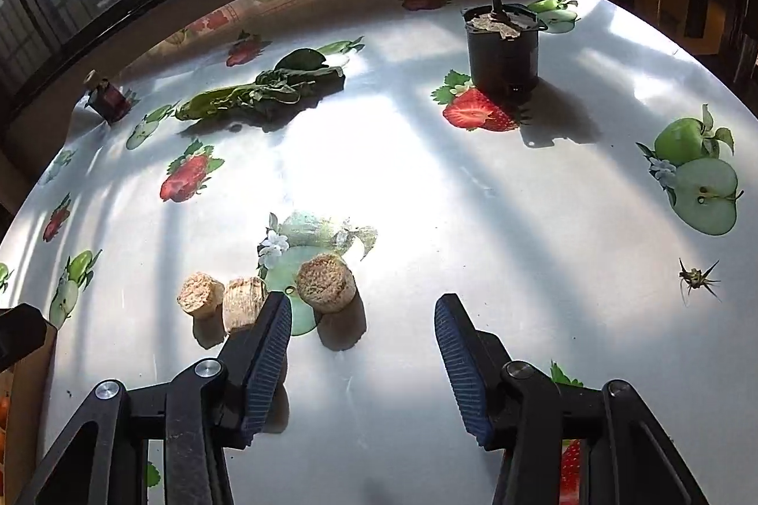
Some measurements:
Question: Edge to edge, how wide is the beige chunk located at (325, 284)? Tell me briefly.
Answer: Roughly 2.7 cm.

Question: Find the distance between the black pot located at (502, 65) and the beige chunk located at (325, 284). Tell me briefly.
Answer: Around 19.7 cm.

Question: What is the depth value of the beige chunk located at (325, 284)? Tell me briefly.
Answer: Depth: 17.0 cm.

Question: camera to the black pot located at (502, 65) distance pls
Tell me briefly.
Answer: 23.1 cm or so.

